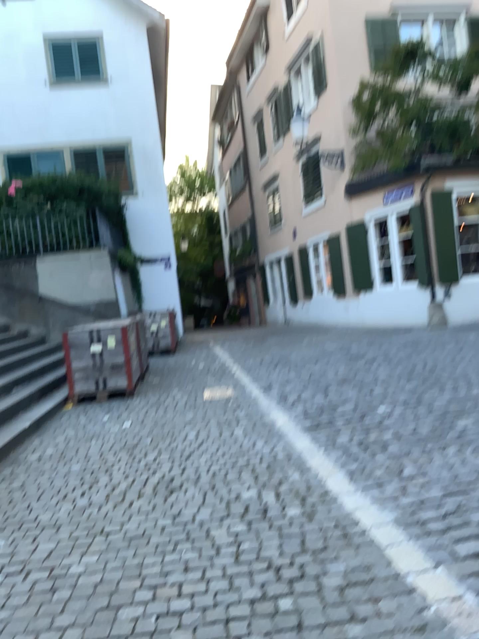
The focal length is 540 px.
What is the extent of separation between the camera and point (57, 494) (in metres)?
3.65

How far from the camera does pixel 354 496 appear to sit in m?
3.12

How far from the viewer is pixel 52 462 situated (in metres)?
4.41

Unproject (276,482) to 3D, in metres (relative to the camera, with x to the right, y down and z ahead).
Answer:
(0.25, 1.10, 3.51)

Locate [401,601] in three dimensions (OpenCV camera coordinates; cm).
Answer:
(64, 113, 211)

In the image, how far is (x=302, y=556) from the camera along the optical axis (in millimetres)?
2525

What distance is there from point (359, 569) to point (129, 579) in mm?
1040

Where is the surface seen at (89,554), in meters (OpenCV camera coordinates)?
(-0.76, 1.23, 2.75)

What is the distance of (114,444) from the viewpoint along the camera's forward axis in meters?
4.70

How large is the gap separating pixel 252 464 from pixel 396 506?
124cm

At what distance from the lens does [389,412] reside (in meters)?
4.68

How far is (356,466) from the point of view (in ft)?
11.7

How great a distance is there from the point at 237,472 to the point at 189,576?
53.2 inches

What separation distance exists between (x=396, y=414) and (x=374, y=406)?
1.16 feet

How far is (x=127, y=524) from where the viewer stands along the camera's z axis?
10.1 ft

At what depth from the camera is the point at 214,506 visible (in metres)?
3.21
